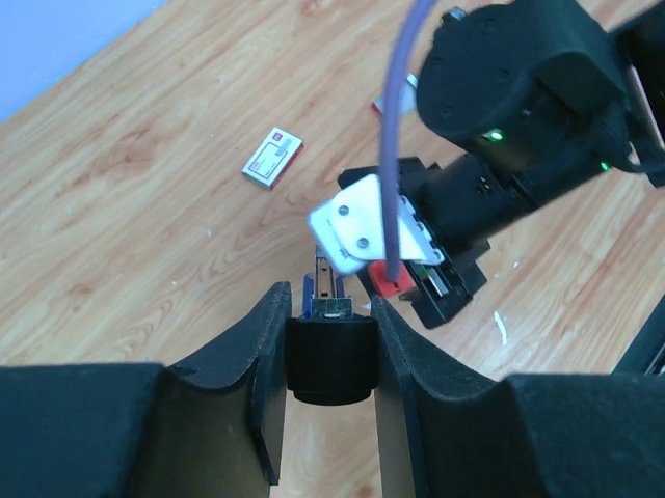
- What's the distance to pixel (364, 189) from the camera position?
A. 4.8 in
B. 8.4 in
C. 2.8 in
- B
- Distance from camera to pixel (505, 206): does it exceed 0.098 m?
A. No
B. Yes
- B
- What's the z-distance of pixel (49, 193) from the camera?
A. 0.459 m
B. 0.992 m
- A
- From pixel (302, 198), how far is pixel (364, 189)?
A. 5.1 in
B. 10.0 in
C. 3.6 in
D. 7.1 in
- B
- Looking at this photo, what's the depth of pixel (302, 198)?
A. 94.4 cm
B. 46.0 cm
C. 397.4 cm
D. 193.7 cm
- B
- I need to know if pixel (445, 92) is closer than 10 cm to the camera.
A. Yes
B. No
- B
